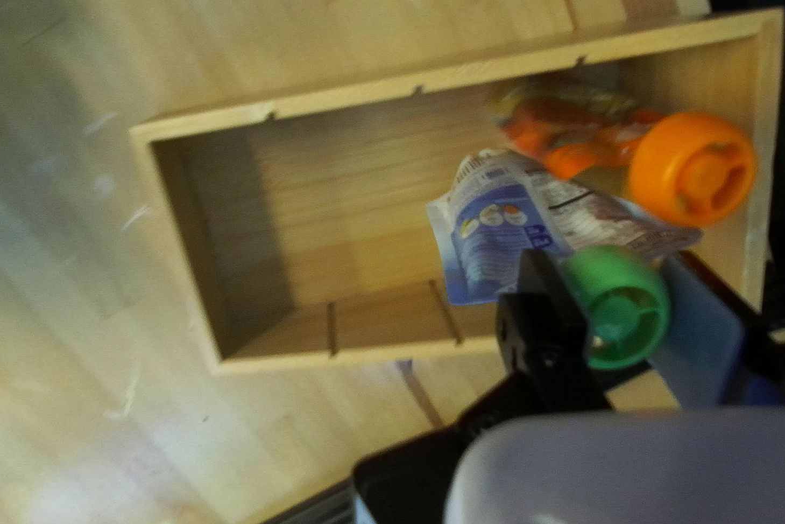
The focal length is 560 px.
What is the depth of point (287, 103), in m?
0.234
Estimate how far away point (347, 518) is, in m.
0.388
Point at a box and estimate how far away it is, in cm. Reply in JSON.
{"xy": [294, 176], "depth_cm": 30.5}
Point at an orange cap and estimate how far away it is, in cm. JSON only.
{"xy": [692, 168], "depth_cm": 15.9}
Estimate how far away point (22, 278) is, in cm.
31.8
